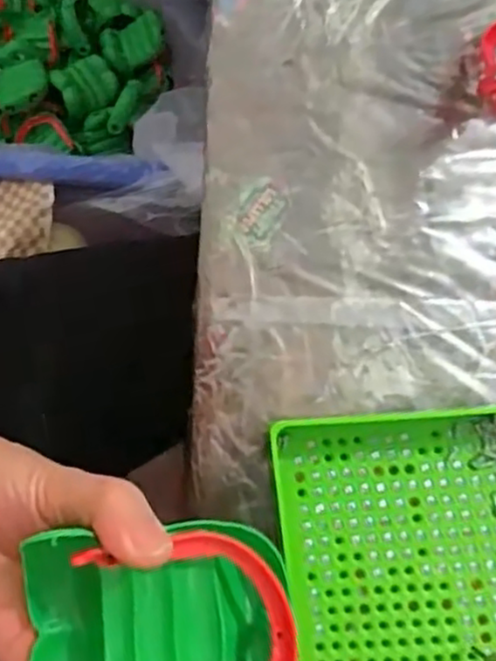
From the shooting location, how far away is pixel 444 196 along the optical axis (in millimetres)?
355

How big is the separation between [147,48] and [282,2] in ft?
2.130

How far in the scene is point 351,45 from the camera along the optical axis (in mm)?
357

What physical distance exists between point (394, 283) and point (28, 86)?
0.707 meters

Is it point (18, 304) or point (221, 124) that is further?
point (18, 304)

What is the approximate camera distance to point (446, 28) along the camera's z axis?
0.360 m

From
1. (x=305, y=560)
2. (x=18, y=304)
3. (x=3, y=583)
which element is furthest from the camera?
(x=18, y=304)

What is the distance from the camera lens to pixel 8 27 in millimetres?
887

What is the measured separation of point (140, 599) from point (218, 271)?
155 mm

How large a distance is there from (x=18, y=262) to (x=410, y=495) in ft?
1.037

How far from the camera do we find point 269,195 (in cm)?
35.2

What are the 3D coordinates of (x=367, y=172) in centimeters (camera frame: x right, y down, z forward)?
(5.9, -8.2, 35.4)

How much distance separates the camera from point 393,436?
335mm

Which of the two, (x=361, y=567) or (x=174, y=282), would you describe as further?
(x=174, y=282)

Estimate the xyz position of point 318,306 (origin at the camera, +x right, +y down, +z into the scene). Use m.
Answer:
(0.033, -0.014, 0.350)

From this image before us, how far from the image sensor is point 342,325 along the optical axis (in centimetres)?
34.9

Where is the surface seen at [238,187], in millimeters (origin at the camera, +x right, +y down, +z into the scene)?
(-5, -75, 351)

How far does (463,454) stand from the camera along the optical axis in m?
0.336

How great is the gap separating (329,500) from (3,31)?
840mm

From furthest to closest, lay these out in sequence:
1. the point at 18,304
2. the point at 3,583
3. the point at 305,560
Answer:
the point at 18,304, the point at 305,560, the point at 3,583

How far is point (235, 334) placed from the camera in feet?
1.138

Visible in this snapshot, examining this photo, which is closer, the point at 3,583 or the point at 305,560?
the point at 3,583

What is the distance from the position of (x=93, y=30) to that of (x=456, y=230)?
2.646 feet
